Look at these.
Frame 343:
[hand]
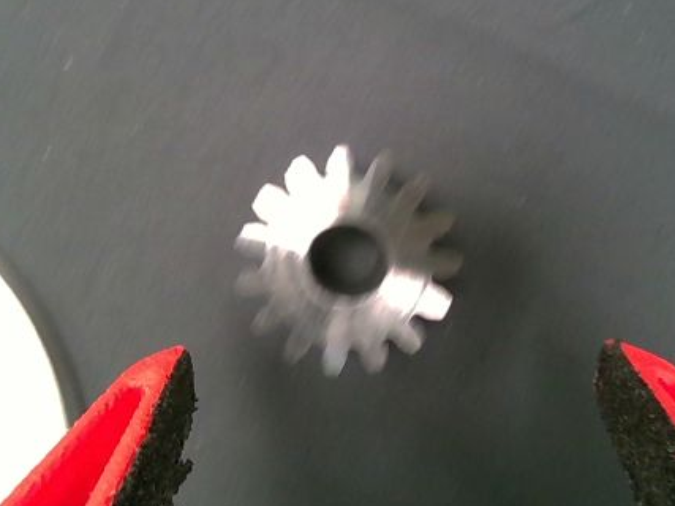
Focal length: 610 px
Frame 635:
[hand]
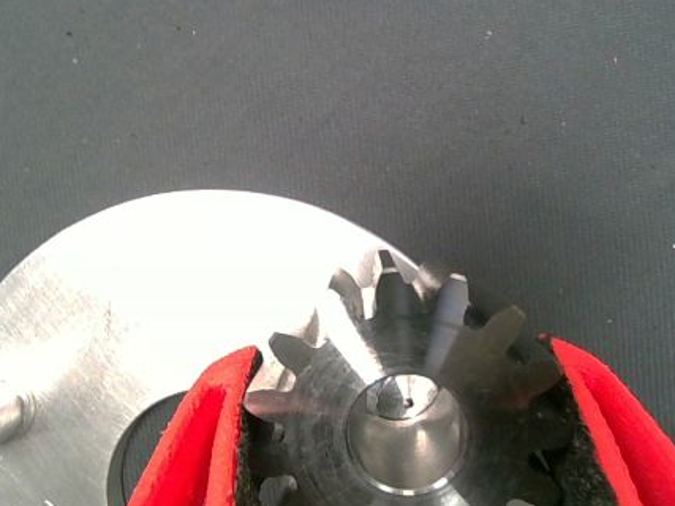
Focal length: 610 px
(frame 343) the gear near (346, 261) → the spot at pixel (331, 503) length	2.2 inches
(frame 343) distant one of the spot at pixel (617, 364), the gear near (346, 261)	the gear near (346, 261)
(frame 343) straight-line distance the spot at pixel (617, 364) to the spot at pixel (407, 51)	3.1 inches
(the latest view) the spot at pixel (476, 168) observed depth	5.1 inches
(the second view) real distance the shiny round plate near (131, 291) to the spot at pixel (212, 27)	2.3 inches
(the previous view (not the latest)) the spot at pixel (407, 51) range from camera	5.3 inches
